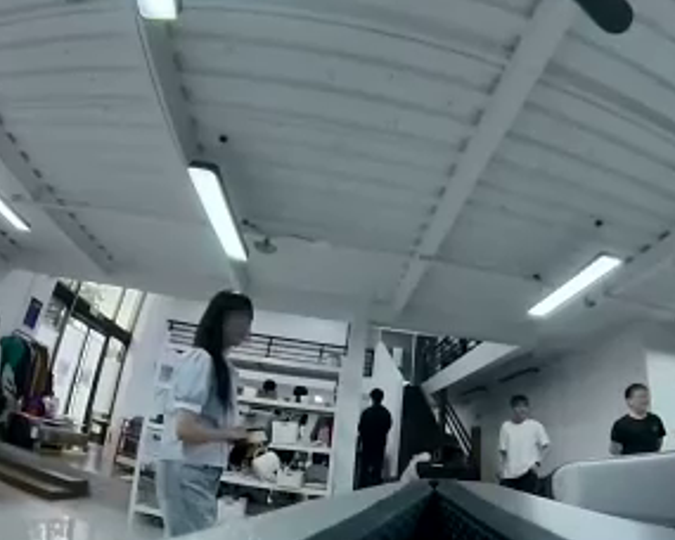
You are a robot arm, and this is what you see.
Prompt: Estimate how far from the lens the spot at pixel (583,140) is.
Response: 1.91 m

Prompt: distance from camera to the spot at pixel (126,252)?
Response: 4.22 m

Prompt: I want to know how far the spot at pixel (119,503) is from the camera.
Response: 3.42 m

